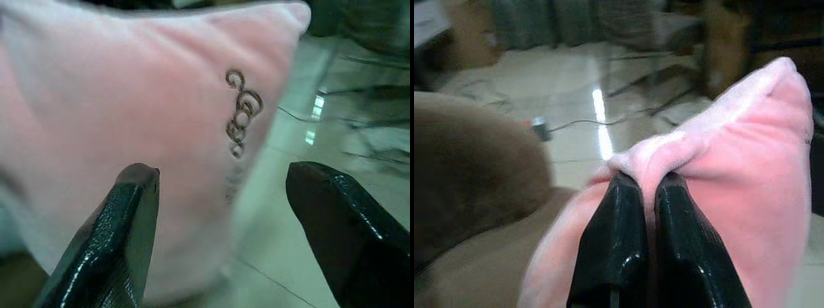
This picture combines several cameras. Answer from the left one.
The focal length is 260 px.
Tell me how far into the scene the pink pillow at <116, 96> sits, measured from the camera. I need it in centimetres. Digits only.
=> 17.2
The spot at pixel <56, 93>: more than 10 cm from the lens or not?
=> Yes.
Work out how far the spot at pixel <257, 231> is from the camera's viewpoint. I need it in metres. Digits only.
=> 0.879
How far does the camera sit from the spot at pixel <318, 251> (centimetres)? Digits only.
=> 8.4
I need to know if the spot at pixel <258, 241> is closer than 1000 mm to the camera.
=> Yes.
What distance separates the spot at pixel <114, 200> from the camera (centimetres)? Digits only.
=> 6.9
